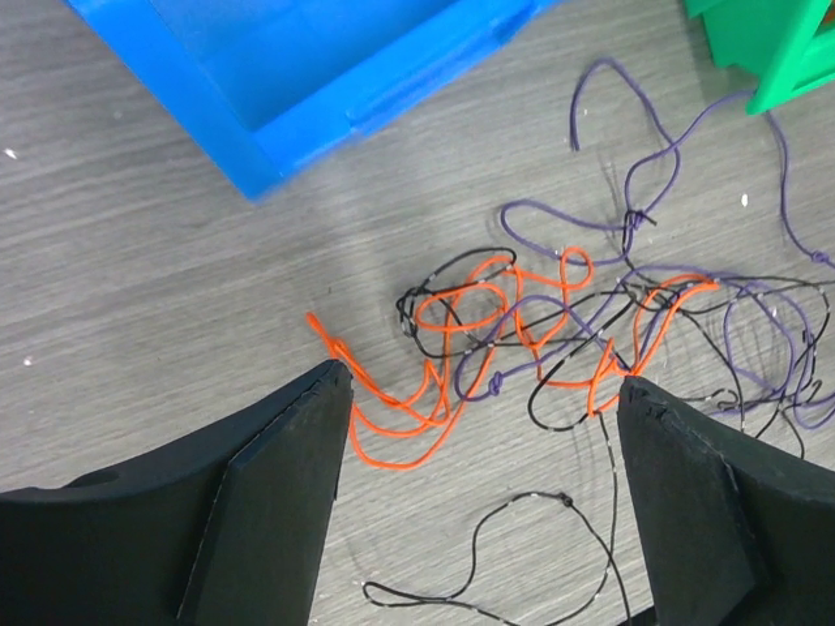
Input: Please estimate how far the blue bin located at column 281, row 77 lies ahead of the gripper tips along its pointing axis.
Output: 12.2 cm
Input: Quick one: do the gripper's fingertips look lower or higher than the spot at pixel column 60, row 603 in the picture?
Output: higher
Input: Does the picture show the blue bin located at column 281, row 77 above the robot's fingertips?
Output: yes
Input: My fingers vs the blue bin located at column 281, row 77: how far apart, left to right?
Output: left: 7.7 cm
